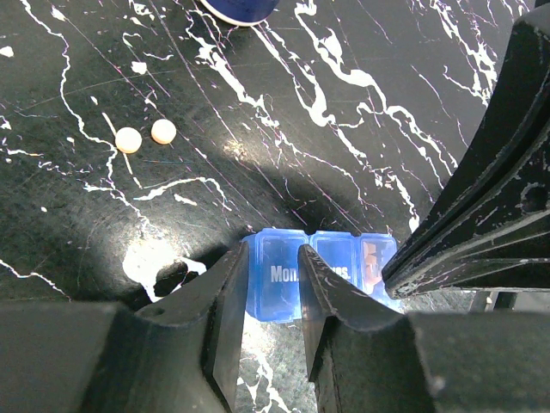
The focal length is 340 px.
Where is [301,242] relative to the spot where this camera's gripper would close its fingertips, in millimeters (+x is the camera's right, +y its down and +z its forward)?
(13, -4, 4)

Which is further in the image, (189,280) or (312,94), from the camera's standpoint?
(312,94)

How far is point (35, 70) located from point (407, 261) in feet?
0.569

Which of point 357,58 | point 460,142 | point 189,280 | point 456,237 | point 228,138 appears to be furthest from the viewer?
point 460,142

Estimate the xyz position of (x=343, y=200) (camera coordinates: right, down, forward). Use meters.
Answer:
(0.040, -0.006, 0.199)

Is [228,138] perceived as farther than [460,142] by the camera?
No

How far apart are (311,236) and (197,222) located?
53mm

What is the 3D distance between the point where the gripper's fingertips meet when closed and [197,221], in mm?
38

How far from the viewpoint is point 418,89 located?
0.251m

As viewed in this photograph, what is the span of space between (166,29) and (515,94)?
151 mm

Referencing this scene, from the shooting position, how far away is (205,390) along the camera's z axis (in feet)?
0.221

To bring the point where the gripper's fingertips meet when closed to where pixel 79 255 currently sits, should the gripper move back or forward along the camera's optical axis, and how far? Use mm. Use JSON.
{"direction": "back", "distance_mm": 19}

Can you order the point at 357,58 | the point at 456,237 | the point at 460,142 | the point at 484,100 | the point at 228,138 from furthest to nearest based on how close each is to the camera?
1. the point at 484,100
2. the point at 460,142
3. the point at 357,58
4. the point at 228,138
5. the point at 456,237

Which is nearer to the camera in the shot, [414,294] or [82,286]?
[82,286]

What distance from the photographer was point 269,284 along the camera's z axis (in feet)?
0.466

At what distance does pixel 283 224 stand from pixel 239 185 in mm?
31

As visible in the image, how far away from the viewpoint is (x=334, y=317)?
0.233ft

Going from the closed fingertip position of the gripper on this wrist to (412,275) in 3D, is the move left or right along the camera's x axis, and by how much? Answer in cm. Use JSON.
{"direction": "right", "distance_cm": 6.1}

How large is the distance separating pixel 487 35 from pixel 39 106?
1.214 feet

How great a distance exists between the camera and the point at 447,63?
0.276 metres

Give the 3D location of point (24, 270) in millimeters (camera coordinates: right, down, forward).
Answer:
(-92, 22, 121)

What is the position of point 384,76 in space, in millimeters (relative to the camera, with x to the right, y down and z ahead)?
(76, -94, 234)

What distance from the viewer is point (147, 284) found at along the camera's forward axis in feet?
0.461

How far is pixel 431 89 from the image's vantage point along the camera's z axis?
0.259m

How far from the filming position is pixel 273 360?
0.533 ft

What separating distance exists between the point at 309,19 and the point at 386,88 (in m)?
0.070

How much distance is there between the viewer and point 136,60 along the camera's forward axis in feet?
0.501
